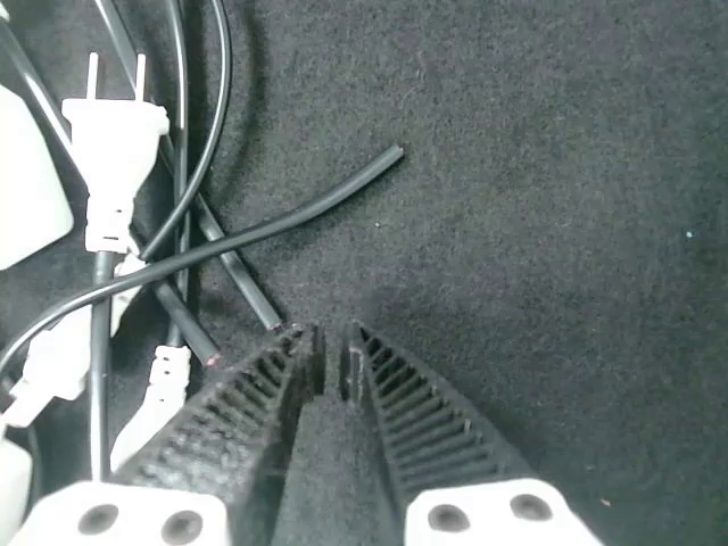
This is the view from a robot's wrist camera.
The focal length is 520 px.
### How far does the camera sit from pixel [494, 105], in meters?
0.136m

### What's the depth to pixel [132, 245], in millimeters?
143mm

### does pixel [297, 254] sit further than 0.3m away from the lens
no

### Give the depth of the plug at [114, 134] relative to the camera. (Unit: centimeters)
13.2cm

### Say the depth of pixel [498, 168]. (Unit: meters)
0.135m

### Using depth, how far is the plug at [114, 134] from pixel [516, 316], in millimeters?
112mm

